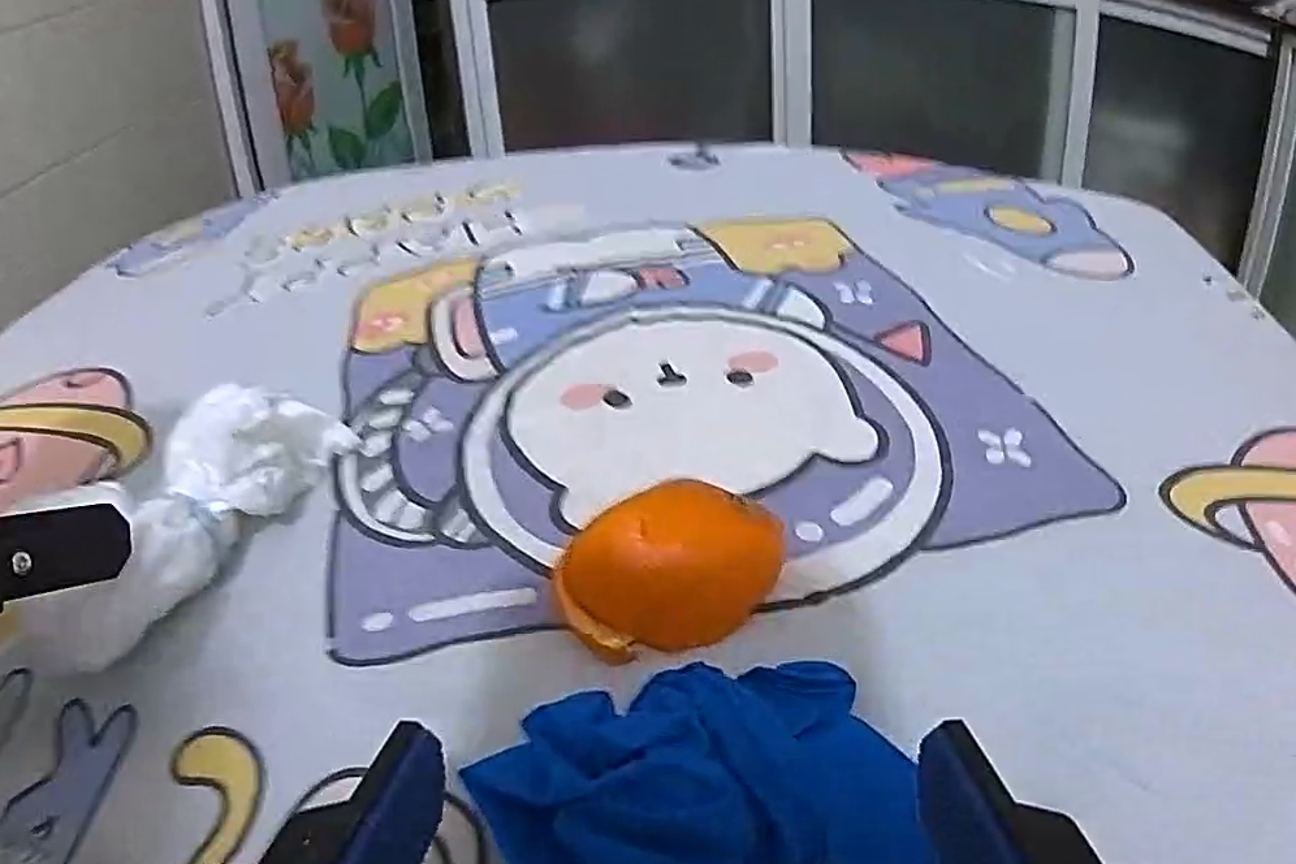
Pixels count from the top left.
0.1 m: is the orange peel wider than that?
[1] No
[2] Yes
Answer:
1
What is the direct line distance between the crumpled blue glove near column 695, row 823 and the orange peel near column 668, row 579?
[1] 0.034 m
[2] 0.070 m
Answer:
2
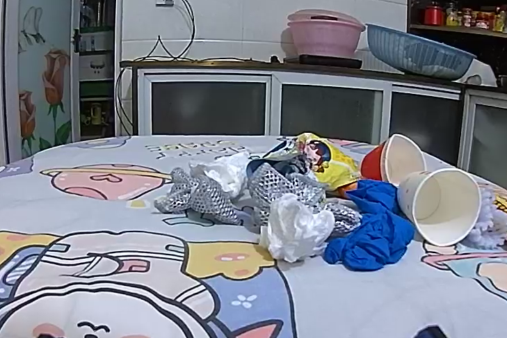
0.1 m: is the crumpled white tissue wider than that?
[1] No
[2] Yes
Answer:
1
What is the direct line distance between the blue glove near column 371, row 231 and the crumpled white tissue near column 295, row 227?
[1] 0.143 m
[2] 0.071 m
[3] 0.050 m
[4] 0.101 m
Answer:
2
